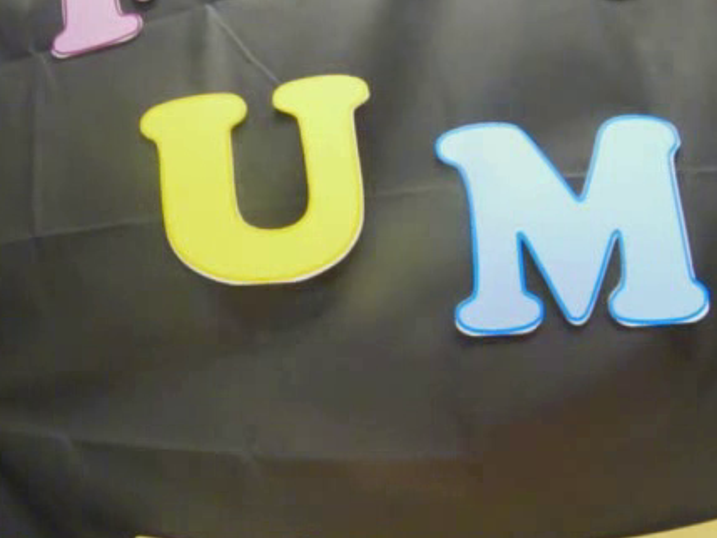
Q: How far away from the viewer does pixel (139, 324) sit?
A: 0.837 m.
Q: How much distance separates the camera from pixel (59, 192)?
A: 0.899 m.
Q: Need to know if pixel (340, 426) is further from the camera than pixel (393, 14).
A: No.
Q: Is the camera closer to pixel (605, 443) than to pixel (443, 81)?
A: Yes.
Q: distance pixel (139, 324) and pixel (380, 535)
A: 0.575 m.
